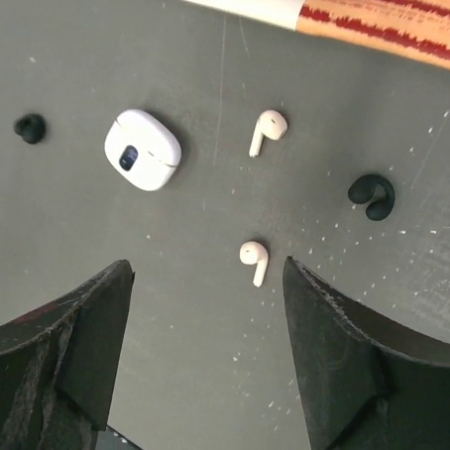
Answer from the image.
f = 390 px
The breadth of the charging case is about 2.1 in.
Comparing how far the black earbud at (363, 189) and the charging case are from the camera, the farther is the charging case.
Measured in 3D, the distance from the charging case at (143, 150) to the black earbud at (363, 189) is 5.5 in.
